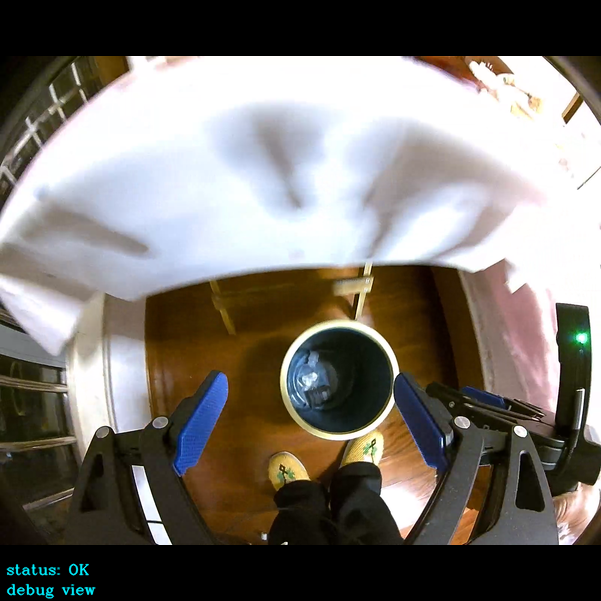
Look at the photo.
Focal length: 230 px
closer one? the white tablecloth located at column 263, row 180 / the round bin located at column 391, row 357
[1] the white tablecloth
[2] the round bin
1
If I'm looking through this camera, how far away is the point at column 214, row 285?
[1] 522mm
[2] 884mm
1
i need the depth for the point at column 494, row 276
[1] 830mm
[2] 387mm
2
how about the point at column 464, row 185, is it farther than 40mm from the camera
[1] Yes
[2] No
1
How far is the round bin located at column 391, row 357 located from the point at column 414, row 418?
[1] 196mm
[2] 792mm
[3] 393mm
3
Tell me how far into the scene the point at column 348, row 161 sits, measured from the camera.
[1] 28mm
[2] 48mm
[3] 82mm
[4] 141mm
3
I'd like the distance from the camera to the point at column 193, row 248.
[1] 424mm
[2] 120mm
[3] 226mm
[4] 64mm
2
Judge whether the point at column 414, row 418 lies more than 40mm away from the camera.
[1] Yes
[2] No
1
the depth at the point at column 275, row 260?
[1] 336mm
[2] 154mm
2
